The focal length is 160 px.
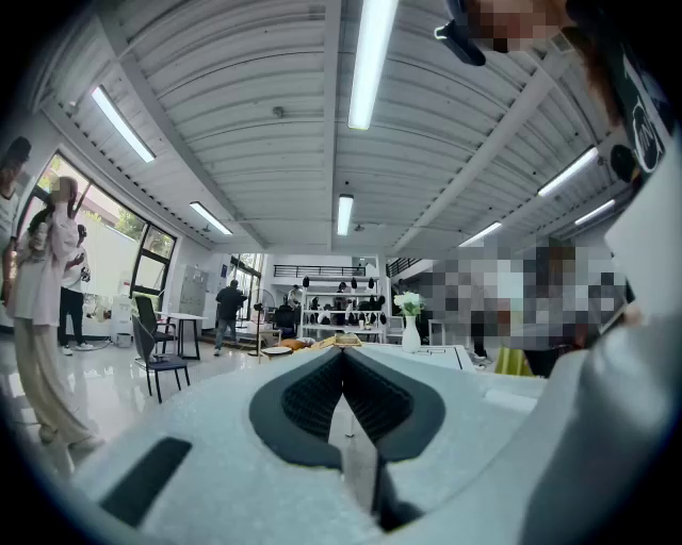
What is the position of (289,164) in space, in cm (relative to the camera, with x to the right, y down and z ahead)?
(-73.2, -146.9, 196.3)

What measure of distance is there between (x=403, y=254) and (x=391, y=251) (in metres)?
0.42

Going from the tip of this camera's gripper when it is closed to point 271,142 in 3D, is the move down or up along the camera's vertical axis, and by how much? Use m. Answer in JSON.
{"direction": "up", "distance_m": 1.629}

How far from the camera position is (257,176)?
211.6cm

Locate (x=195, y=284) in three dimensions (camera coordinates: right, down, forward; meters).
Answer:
(-3.802, 0.417, 3.326)

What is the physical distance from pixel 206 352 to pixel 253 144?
3.93m

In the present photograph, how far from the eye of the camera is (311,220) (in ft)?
11.04

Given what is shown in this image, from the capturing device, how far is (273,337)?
3.87 m

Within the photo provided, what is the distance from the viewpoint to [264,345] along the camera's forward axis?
3683mm

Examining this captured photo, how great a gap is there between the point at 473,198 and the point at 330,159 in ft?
8.82

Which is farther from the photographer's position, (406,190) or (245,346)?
(245,346)

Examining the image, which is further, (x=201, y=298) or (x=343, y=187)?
(x=201, y=298)

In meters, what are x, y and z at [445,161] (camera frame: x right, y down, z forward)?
(1.458, -1.508, 1.761)

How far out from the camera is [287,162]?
192.4cm

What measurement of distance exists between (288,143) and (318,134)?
1.291 ft

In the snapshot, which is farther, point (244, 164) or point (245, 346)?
point (245, 346)

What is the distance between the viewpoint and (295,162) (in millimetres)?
1937

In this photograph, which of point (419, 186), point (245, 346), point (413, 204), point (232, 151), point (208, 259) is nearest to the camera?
point (232, 151)

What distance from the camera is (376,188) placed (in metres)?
2.47

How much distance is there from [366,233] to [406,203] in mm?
1416

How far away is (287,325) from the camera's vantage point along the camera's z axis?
156.50 inches

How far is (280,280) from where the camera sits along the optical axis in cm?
529.2

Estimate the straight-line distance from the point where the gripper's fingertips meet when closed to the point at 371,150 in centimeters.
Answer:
232.0

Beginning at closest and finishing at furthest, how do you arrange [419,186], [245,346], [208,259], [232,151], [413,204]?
1. [232,151]
2. [419,186]
3. [413,204]
4. [245,346]
5. [208,259]

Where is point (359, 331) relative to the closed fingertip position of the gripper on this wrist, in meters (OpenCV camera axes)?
(0.325, 1.105, 2.719)

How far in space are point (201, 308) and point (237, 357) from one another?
79.71 inches

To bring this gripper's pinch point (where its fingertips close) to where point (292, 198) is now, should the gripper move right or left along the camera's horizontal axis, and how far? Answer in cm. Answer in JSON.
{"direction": "left", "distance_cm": 89.2}
